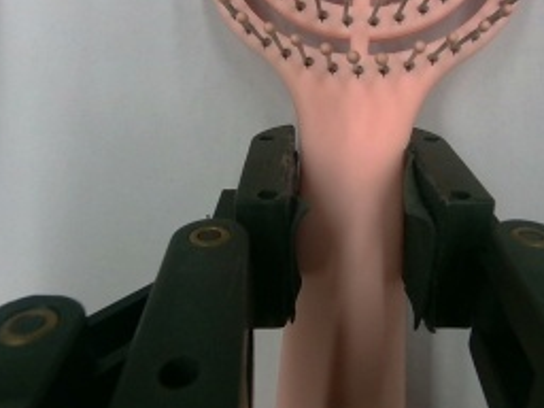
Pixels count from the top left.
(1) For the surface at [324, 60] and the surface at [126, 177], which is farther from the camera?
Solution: surface at [126, 177]
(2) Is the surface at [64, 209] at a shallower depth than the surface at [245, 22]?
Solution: no
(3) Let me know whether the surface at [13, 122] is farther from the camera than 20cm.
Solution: no
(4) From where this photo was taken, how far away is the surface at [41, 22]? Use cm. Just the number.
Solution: 11.8
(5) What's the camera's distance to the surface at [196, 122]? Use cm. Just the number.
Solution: 11.5
